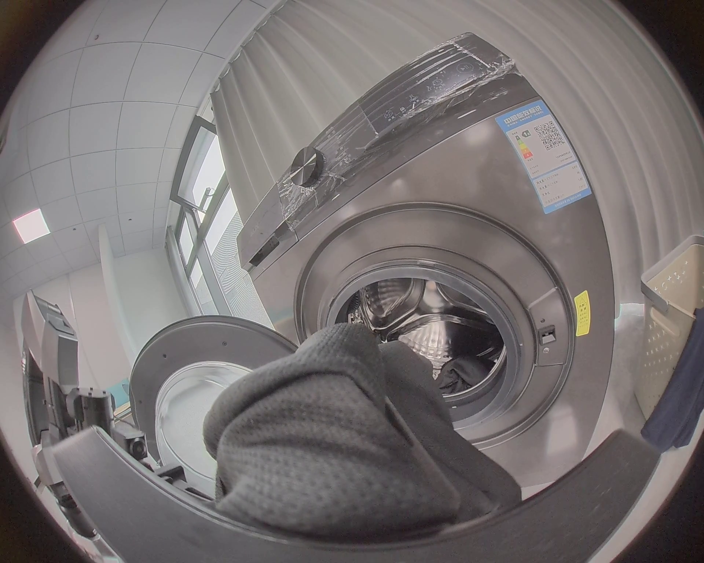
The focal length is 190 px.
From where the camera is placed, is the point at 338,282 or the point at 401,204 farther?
the point at 338,282

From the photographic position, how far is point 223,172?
1.577 metres

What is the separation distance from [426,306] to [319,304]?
1.090 ft

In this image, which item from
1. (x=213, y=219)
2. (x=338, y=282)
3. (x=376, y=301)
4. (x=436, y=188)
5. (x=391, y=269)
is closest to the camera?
(x=436, y=188)

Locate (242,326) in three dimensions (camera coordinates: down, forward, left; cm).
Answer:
(8.5, 31.9, 20.6)

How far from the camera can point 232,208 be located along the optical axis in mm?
1716

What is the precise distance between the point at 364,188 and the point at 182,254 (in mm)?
4101

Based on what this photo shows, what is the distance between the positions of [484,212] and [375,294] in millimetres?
474

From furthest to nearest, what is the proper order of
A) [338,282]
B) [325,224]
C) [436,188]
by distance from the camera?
[338,282], [325,224], [436,188]

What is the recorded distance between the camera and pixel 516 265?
0.167 m

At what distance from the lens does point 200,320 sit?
0.976 ft

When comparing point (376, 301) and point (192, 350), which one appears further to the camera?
point (376, 301)

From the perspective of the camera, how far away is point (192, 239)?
218.8 centimetres

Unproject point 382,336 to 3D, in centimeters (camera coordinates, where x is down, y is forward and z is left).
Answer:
(19.4, 64.5, -10.4)

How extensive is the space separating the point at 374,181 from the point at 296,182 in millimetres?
118

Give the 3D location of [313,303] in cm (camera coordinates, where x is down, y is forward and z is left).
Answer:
(4.1, 34.4, 7.3)

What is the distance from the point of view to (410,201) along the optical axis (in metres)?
0.202

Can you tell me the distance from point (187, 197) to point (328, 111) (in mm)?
2731

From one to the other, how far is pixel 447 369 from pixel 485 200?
35.6 cm

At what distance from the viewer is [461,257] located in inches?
7.83

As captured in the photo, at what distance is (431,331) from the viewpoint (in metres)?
0.548

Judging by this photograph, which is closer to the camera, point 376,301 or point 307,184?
point 307,184

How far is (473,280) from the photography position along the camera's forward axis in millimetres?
195
